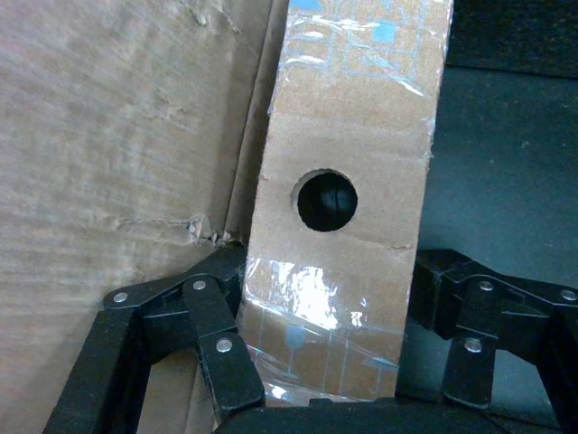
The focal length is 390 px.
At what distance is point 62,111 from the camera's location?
0.305 feet

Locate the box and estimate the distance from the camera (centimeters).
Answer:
(345, 127), 12.5 centimeters

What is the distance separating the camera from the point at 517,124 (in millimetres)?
217

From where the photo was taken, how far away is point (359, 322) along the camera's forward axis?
119 millimetres

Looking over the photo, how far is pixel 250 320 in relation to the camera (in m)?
0.12

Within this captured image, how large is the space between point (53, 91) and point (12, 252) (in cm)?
3.7

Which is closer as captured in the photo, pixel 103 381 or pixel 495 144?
pixel 103 381

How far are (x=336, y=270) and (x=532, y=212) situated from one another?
152mm

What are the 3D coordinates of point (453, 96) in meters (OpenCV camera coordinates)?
(0.096, -0.070, 0.225)

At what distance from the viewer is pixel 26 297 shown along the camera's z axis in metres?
0.09

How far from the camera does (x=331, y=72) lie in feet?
0.42

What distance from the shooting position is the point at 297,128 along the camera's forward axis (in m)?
0.13

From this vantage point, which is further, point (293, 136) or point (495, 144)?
point (495, 144)

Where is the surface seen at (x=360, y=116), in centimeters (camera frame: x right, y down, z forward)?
(2.3, -3.2, 12.5)

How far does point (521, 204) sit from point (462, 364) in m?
0.16

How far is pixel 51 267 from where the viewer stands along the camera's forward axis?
0.318ft

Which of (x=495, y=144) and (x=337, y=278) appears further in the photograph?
(x=495, y=144)

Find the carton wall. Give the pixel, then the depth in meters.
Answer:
(58, 180), 0.095 meters

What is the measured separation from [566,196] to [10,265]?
0.25 metres
